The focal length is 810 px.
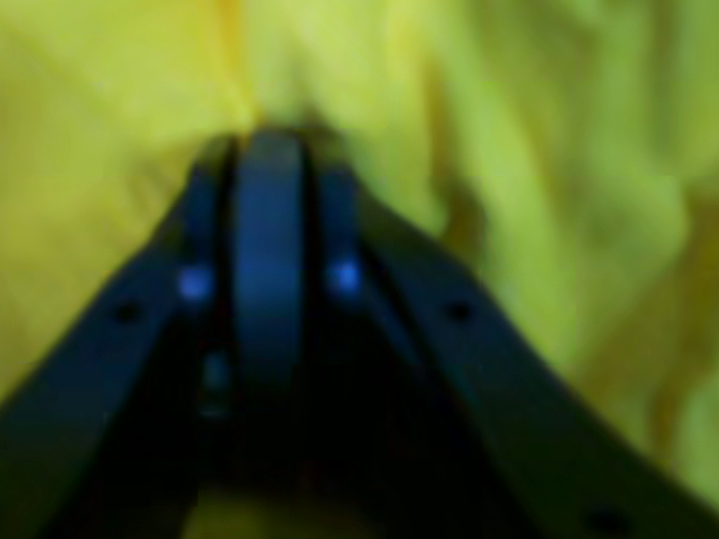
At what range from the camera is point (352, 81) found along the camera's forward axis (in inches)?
5.03

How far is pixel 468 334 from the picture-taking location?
0.082 m

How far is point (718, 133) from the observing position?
13.4 cm

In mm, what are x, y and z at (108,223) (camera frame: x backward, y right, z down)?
(-128, -41, -7)

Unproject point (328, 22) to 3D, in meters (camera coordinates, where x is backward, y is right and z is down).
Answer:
(-0.127, -0.005, -0.039)

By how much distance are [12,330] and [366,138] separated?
6.4 centimetres

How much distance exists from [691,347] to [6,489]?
10.3 cm

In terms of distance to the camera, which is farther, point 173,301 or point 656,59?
point 656,59

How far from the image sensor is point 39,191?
0.127 m

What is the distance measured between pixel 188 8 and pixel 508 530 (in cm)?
9.8

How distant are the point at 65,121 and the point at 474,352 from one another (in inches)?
3.22

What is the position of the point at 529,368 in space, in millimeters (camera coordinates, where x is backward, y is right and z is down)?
(-78, 16, 9)

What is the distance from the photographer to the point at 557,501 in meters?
0.064

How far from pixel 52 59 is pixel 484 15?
0.231 ft

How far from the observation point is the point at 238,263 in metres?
0.094

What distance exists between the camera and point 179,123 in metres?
0.128

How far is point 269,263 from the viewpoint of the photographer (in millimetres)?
93

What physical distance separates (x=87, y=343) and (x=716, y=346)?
0.094m

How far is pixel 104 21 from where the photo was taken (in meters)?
0.127
